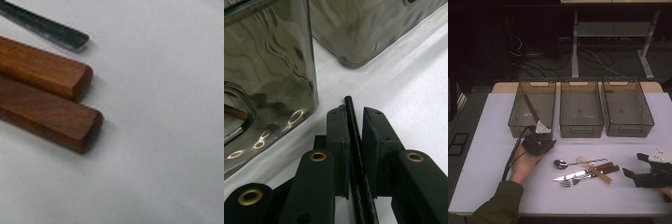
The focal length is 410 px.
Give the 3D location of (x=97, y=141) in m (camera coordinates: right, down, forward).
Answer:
(-0.005, 0.010, 0.152)

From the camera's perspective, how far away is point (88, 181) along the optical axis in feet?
0.469

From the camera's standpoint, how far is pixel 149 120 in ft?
0.511

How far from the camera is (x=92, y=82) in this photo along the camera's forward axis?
167 millimetres

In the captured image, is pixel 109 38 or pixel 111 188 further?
pixel 109 38

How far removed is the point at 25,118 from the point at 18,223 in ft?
0.116

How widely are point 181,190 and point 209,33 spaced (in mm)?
75

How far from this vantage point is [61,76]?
0.155 meters

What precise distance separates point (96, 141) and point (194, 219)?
0.142 feet

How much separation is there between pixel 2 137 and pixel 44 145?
1.6cm

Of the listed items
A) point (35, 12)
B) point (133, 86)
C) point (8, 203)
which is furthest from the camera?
point (35, 12)

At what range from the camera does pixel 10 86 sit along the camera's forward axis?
15.4cm

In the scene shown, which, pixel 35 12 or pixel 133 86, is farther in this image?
pixel 35 12

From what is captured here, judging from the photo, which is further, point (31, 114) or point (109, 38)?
point (109, 38)

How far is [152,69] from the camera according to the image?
16.9 cm

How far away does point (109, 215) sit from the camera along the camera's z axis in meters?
0.136

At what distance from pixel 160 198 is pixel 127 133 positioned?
27mm

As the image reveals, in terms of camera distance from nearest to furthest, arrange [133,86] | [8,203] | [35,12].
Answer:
[8,203] → [133,86] → [35,12]

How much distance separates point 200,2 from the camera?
0.625 feet

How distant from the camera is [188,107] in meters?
0.158

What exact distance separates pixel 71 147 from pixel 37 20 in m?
0.068

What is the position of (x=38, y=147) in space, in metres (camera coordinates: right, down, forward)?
(-0.026, 0.012, 0.151)

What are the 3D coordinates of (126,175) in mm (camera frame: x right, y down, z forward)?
(5, 21, 144)
